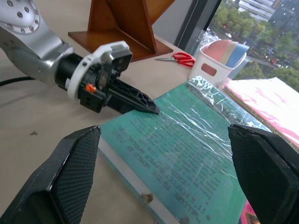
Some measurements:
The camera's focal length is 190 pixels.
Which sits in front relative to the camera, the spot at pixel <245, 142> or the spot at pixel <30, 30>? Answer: the spot at pixel <245, 142>
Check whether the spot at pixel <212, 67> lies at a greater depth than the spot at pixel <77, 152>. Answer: yep
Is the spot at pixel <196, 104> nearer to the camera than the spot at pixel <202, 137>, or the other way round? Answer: the spot at pixel <202, 137>
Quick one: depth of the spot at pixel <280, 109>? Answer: 392 mm
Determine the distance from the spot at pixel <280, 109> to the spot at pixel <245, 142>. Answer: 395 mm
